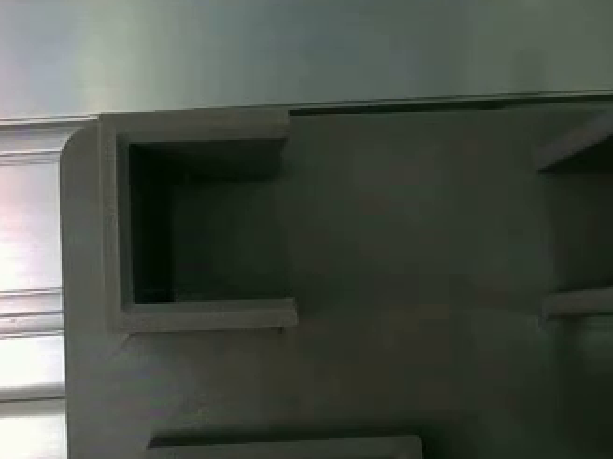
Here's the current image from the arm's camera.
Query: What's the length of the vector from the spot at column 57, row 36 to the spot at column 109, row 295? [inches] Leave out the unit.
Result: 3.1
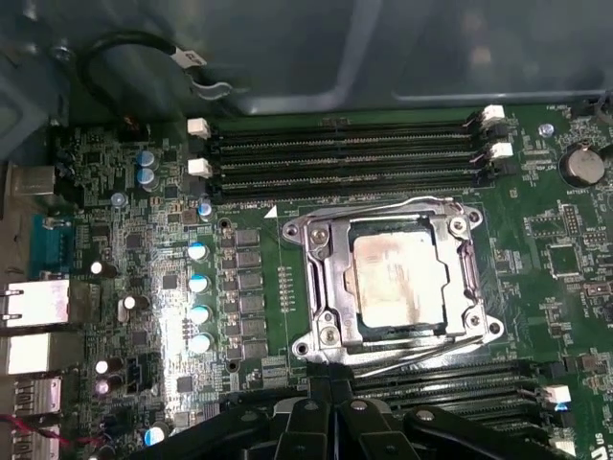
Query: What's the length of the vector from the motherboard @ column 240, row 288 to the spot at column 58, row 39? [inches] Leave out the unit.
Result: 4.7
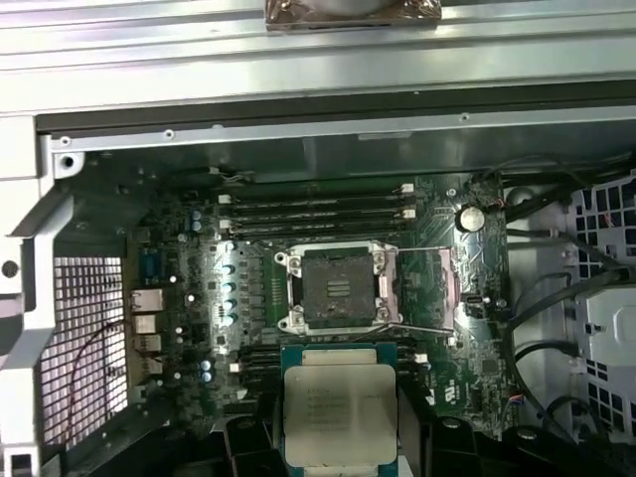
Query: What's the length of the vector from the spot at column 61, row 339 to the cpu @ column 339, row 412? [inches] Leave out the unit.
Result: 6.2
